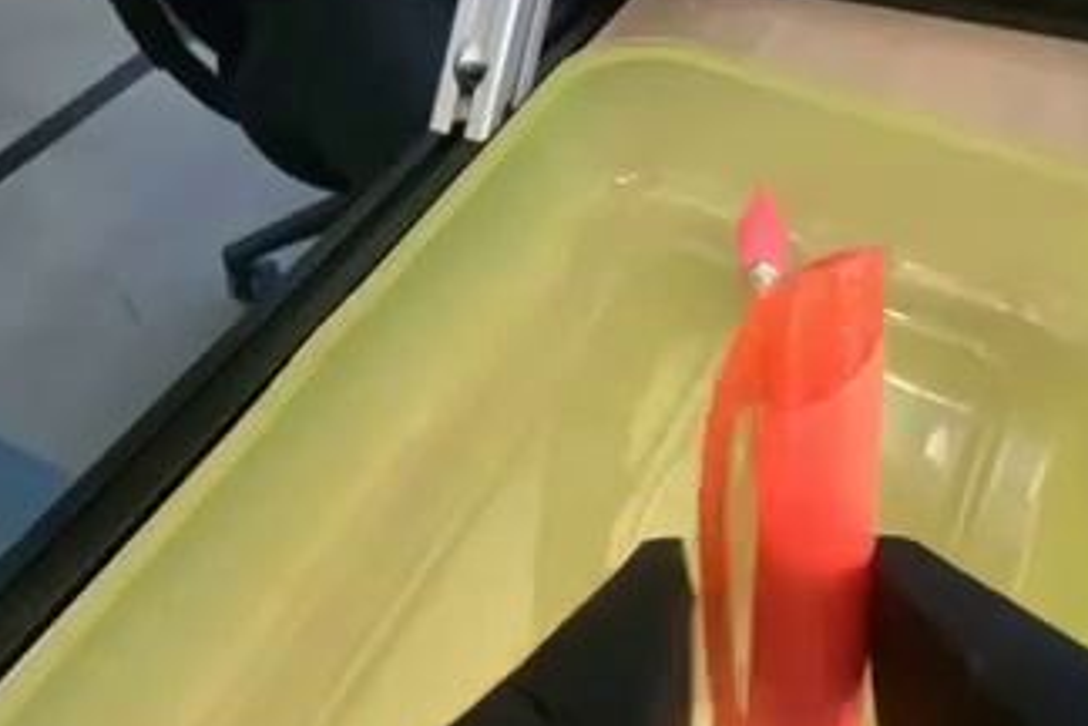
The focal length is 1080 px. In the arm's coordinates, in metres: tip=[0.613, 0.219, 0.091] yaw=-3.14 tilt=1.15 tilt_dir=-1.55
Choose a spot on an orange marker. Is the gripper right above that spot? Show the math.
Orange marker: pixel (800, 546)
Going straight down, the gripper lands at: (793, 578)
Gap right in the image ~ 0.000 m
Gap up in the image ~ -0.005 m (as if seen from straight overhead; perspective puts the point's pixel above the landing spot)
Image right, in the arm's axes = (cos(yaw), sin(yaw)) = (cos(-3.14), sin(-3.14)) = (-1.000, -0.002)
Image up, in the arm's axes = (-sin(yaw), cos(yaw)) = (0.002, -1.000)
Move = gap right * image right + gap up * image up = 0.000 * (-1.000, -0.002) + (-0.005) * (0.002, -1.000) = (0.000, 0.005) m
Target = tip + move = (0.613, 0.219) + (0.000, 0.005) = (0.613, 0.224) m
Length of the move = sqrt(0.000**2 + 0.005**2) = 0.005 m
Lined up (within 0.02 m)? 0.005 < 0.02, so yes
